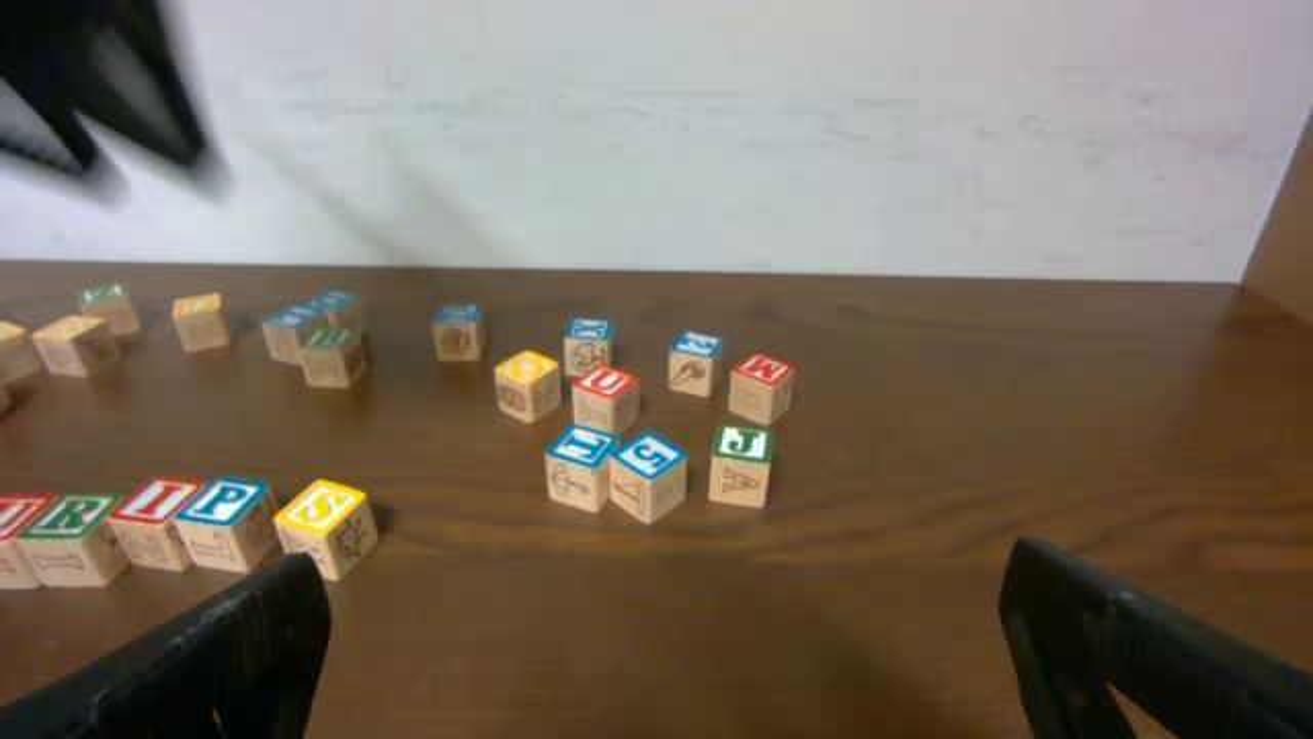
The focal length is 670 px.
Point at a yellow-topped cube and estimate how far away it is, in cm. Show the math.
Location: (325, 520)
Edge pixels: (297, 494), (359, 557)
Span in the image = √((359 − 297)² + (557 − 494)²) = 88 px
Real span ≈ 4.1 cm
Depth = focal length × real span / span in the image = 670 × 4.1 / 88 = 31.2 cm
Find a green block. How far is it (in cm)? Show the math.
Location: (745, 444)
Edge pixels: (716, 441), (773, 447)
Span in the image = √((773 − 716)² + (447 − 441)²) = 57 px
Real span ≈ 3.0 cm
Depth = focal length × real span / span in the image = 670 × 3.0 / 57 = 35.3 cm
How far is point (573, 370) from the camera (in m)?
0.458
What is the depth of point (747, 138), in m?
0.570
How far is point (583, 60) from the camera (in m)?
0.539
